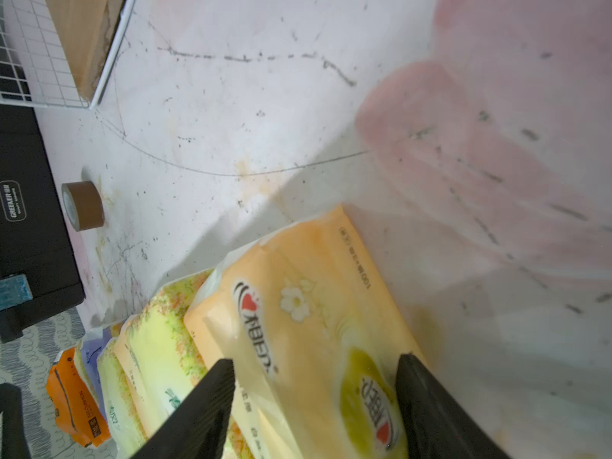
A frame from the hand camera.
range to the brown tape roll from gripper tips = 13.9 inches
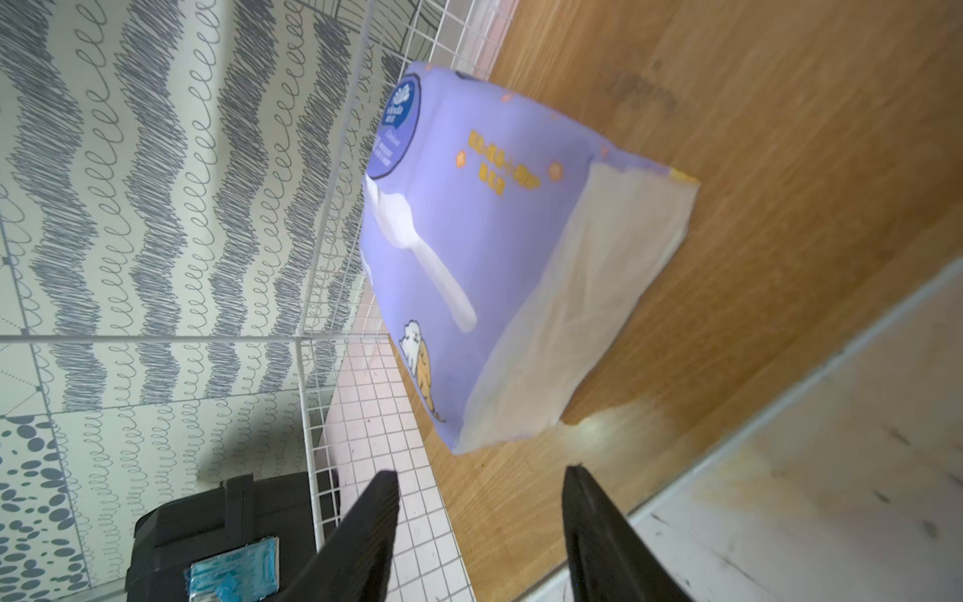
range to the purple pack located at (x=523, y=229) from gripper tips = 2.7 inches
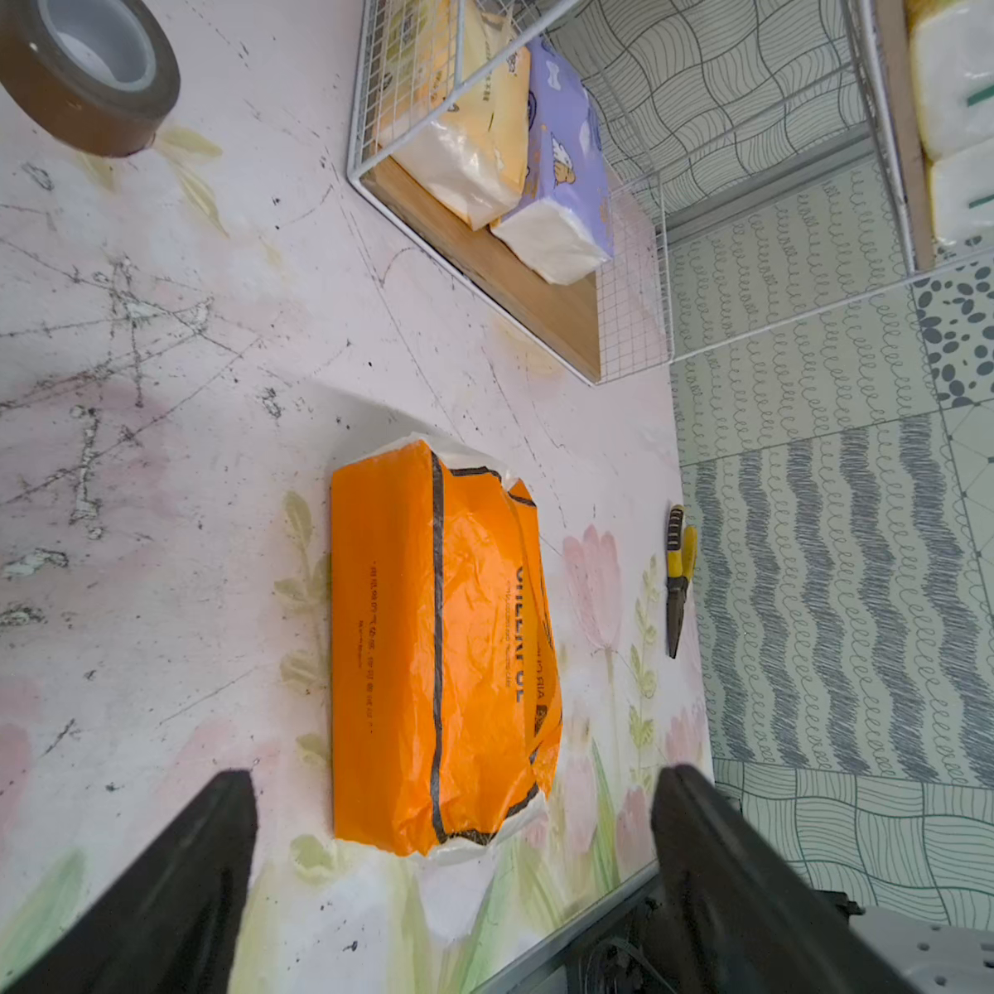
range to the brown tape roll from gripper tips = 10.5 inches
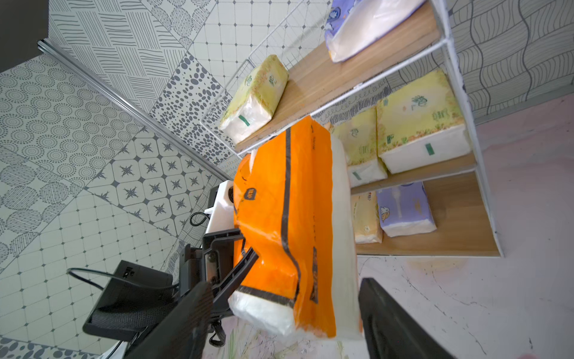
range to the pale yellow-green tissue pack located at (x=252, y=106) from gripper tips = 9.2 inches
